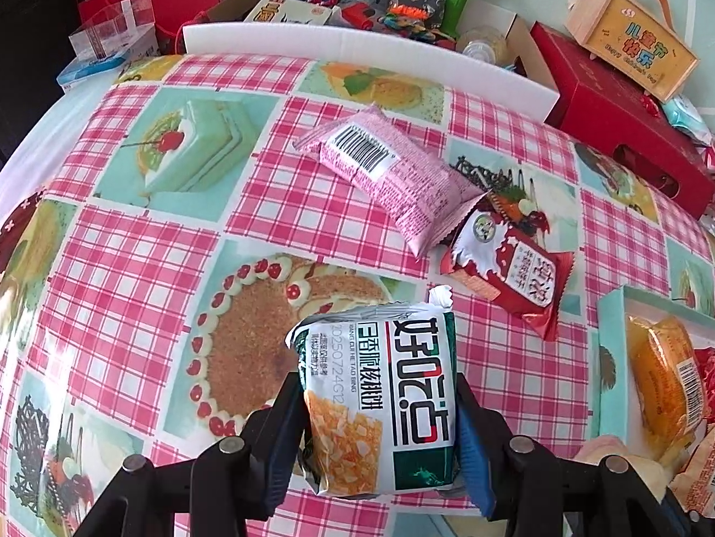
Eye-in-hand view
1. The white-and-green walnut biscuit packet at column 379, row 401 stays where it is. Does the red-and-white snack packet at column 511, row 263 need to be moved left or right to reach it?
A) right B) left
B)
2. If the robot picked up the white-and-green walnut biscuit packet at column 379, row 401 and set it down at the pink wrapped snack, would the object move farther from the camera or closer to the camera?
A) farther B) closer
A)
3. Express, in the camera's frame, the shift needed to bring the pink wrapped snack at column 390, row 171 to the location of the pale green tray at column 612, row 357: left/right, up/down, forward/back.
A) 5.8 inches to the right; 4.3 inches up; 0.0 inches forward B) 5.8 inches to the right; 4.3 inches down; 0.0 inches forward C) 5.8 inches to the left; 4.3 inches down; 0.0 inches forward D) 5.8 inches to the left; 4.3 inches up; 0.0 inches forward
B)
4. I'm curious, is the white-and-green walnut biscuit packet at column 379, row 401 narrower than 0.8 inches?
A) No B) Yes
A)
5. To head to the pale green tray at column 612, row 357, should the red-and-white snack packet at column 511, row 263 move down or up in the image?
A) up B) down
B)
